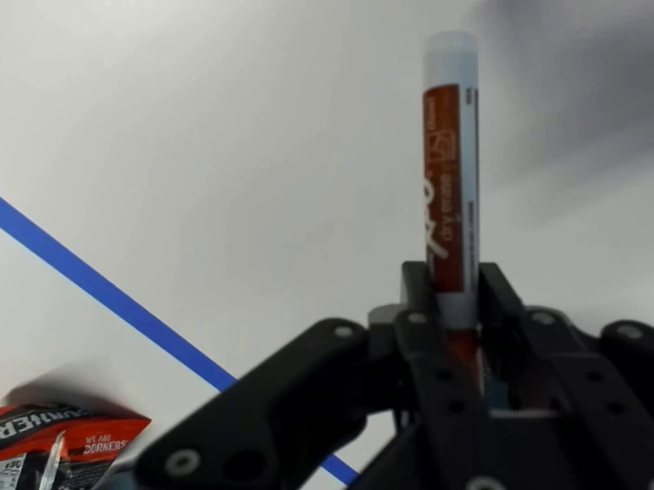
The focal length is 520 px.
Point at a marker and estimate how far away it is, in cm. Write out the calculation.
Position in the image: (452, 52)
Opposite edges: (425, 203), (477, 203)
Apparent size = 477 - 425 = 52 px
True size ≈ 1.6 cm
Depth = focal length * true size / apparent size = 520 * 1.6 / 52 = 16.0 cm
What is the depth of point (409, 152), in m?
0.248
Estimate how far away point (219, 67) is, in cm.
23.5
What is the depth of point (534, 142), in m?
0.235
